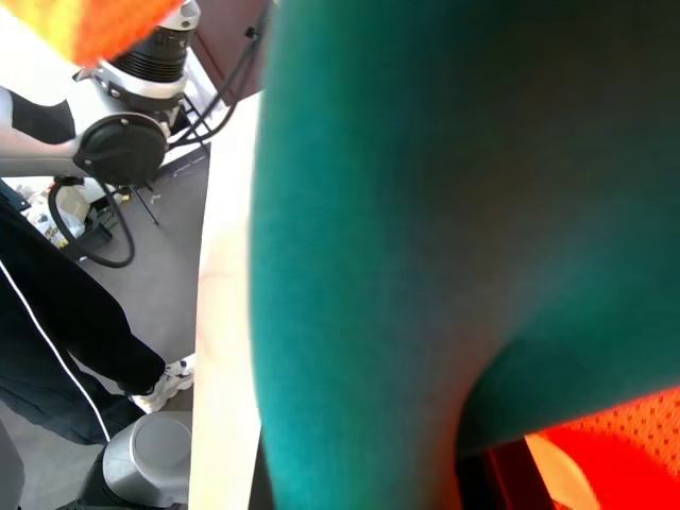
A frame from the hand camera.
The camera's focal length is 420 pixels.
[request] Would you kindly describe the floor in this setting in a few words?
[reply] A plain grey indoor floor
[request] Looking at this photo, what's the depth of the point located at x=425, y=267? Use centimeters. Reply in plain English.
[reply] The range from the camera to the point located at x=425, y=267 is 5.6 cm.
[request] depth from camera for the spot at x=459, y=424
Use centimeters. Reply in plain English.
[reply] From the lens, the spot at x=459, y=424 is about 6.1 cm away.
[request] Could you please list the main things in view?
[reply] A large blurry teal object, a grey and black robot arm, dark cables, a person's legs in black trousers, a pale tabletop edge and some bright orange-red material are in view.
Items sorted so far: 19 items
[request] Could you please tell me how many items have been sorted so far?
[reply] So far, 19 items have been sorted.
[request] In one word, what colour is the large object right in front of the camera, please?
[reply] Teal
